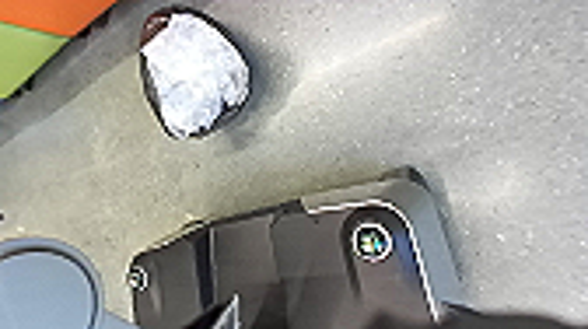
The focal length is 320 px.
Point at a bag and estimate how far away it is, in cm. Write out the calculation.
Pixel: (197, 78)
Edge pixels: (148, 91), (234, 44)
Size in pixels = sqrt((234 - 148)^2 + (91 - 44)^2) = 98 px
Real size: about 22.6 cm
Distance = focal length * real size / size in pixels = 320 * 22.6 / 98 = 73.8 cm
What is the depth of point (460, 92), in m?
0.626
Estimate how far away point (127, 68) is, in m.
1.100
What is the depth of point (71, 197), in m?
1.345
